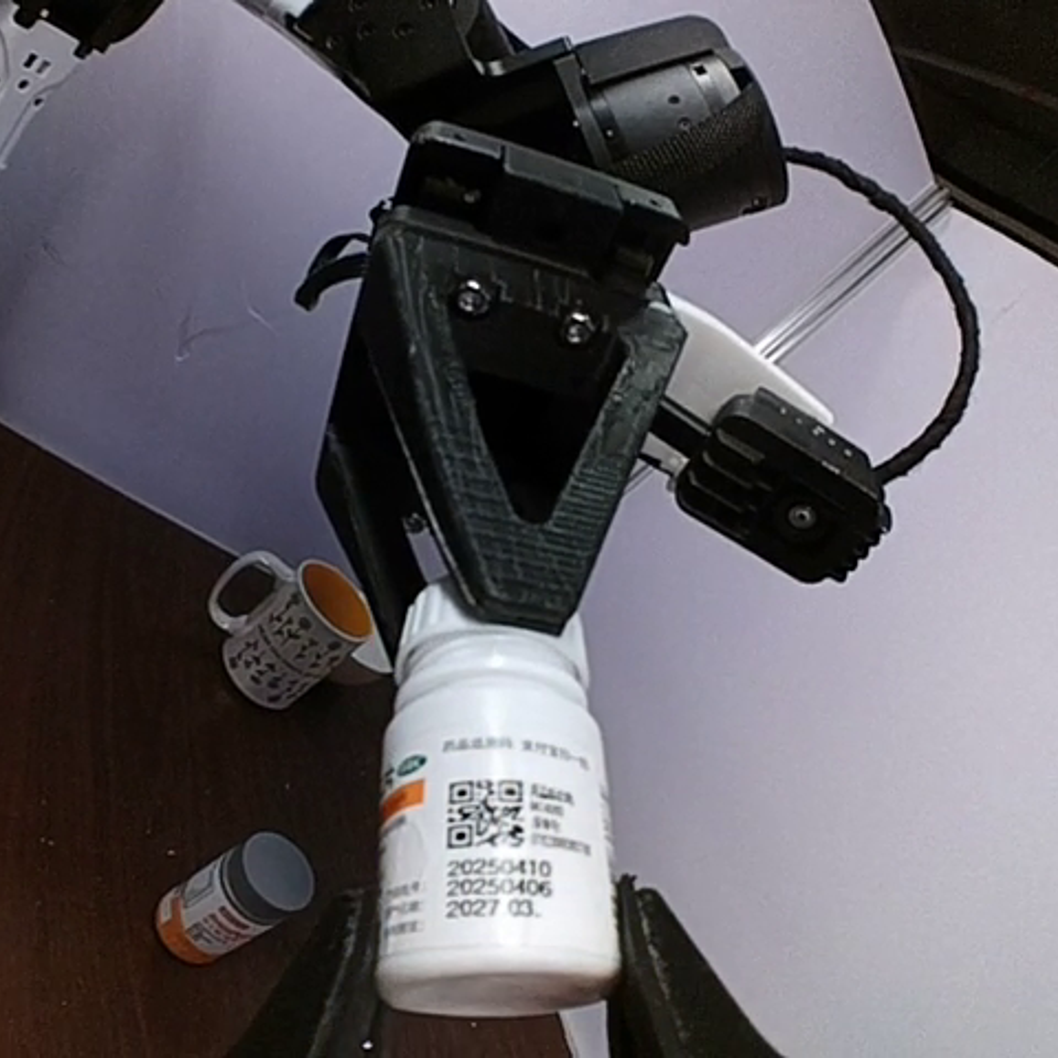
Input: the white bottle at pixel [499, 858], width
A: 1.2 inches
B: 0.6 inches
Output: A
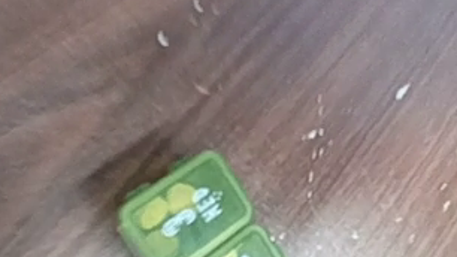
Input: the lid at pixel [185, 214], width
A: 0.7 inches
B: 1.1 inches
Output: B
